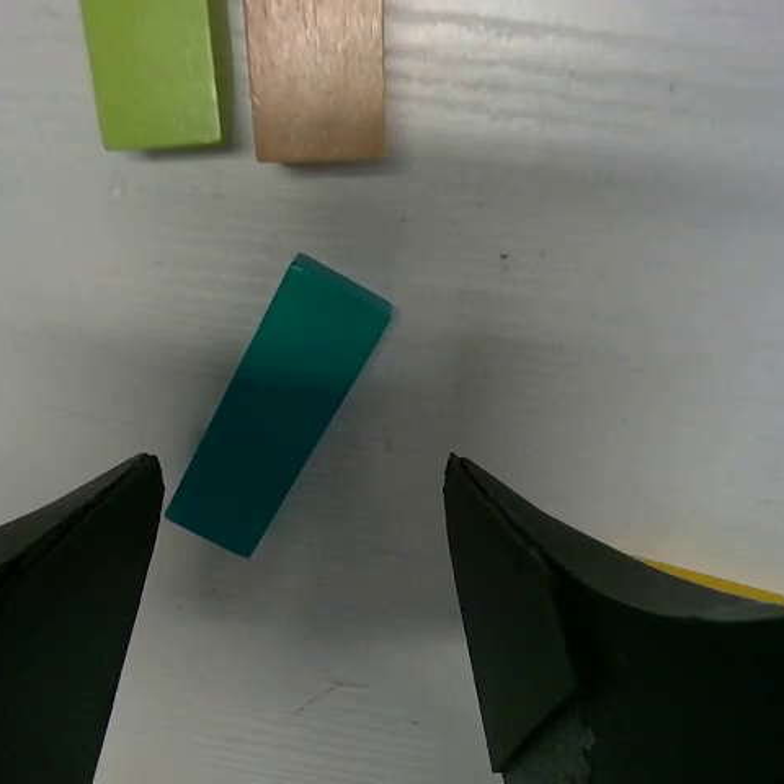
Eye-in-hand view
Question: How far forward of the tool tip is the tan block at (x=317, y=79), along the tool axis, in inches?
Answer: 1.2

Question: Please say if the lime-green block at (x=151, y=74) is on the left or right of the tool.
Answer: left

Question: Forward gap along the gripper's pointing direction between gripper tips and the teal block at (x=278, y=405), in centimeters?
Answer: 1.4

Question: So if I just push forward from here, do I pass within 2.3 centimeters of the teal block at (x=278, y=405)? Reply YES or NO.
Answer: YES

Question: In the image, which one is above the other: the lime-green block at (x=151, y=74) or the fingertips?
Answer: the lime-green block at (x=151, y=74)

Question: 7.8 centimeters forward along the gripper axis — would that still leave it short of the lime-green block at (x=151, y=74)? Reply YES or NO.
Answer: NO

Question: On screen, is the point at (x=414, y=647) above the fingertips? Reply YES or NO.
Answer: NO

